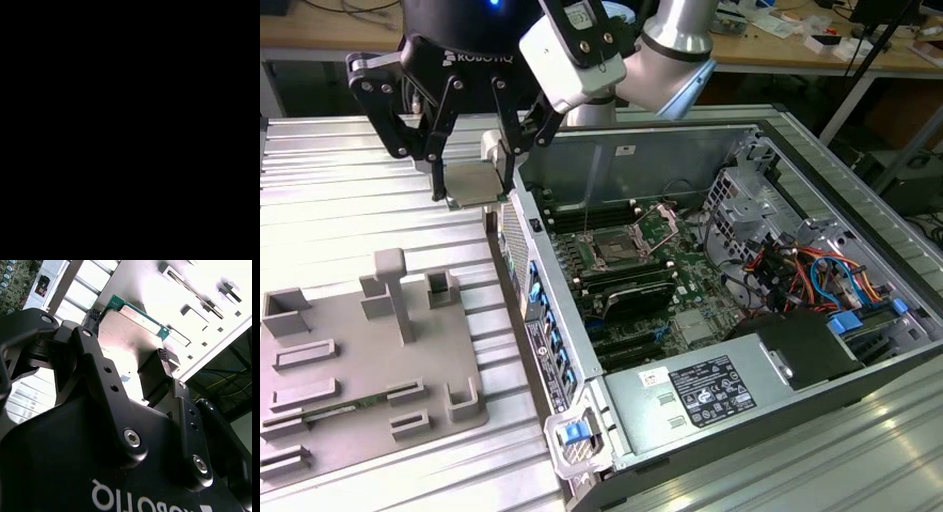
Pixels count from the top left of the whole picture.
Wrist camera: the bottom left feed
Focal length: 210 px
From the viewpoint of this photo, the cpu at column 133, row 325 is 14.4 cm away.
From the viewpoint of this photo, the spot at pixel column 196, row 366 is 49.5 cm away.
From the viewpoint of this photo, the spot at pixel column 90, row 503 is 5.5 cm away.
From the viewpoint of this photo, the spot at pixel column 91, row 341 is 10.9 cm away.
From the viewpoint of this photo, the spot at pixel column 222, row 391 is 172.2 cm away.
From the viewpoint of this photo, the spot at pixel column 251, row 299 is 39.9 cm away.
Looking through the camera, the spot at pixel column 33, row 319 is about 9.8 cm away.
